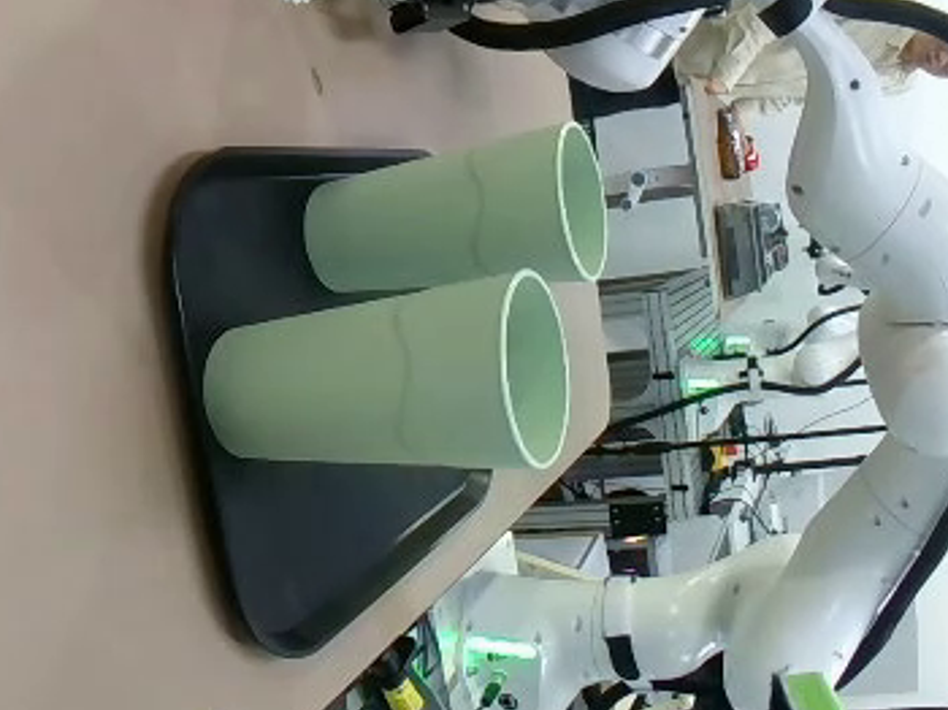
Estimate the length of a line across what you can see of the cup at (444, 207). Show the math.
Real span ≈ 16.3 cm
Edge pixels: (306, 215), (603, 200)
Apparent span = √((603 − 306)² + (215 − 200)²) = 297 px
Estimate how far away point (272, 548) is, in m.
0.503
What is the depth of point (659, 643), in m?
0.923
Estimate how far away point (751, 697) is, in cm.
86.7
